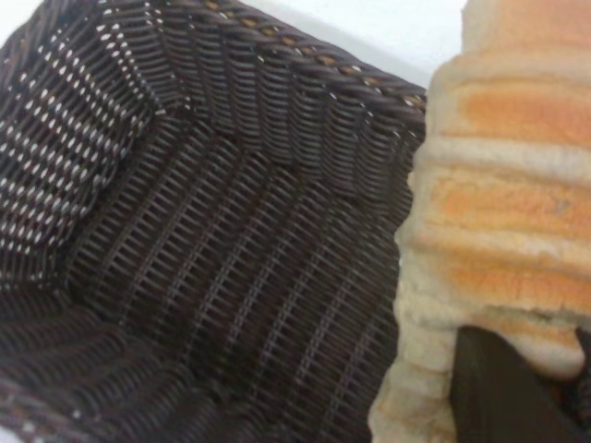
In this image, is pixel (x=174, y=334) over 680 mm away from the camera?
1. No 2. Yes
1
Estimate the distance that separates pixel (x=183, y=224) and pixel (x=255, y=211).
1. 381 mm 2. 89 mm 3. 43 mm 4. 184 mm
3
Guess how far pixel (x=369, y=298) is from the lens.
1. 539 mm 2. 308 mm 3. 942 mm
2
Of pixel (x=379, y=320) and pixel (x=419, y=76), which is a longer way from the camera?
1. pixel (x=379, y=320) 2. pixel (x=419, y=76)
2
Estimate, in the real 3D scene, the distance from pixel (x=369, y=298) to pixel (x=419, y=76).
1. 45 mm 2. 82 mm 3. 263 mm 4. 146 mm
4
How far away from the viewer does pixel (x=255, y=211) sit?
1. 661 mm 2. 326 mm
2
